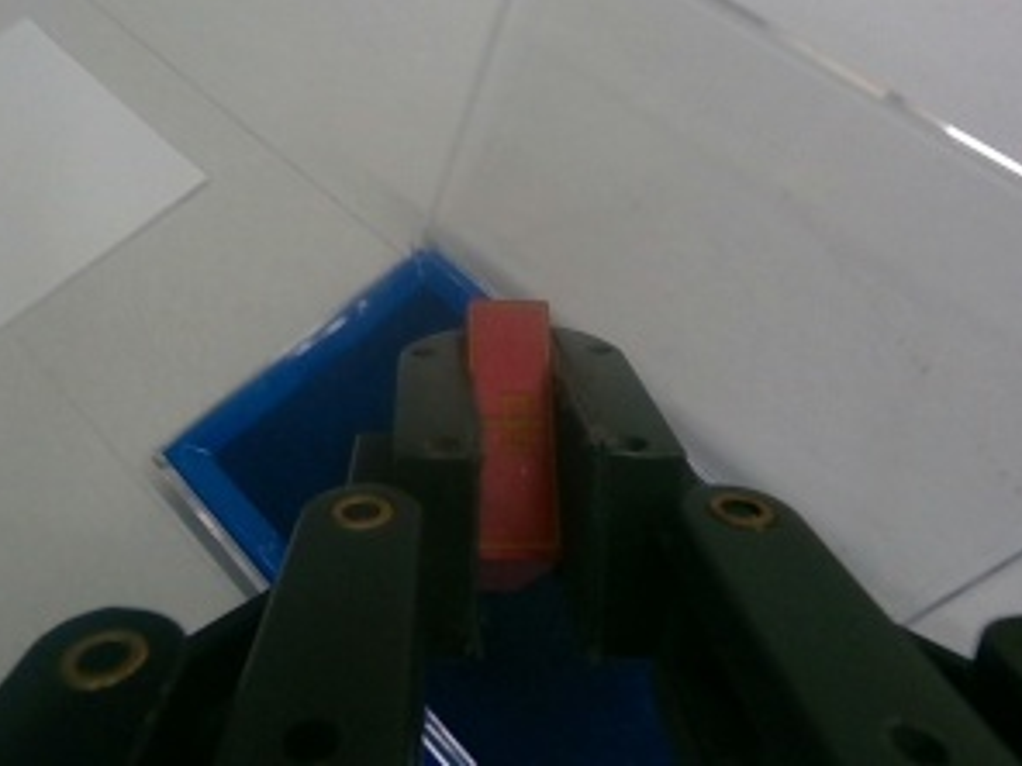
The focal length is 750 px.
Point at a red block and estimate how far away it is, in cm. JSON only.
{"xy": [505, 326], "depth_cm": 10.8}
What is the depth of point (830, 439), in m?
0.184
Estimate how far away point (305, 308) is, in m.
0.204
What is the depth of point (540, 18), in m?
0.258
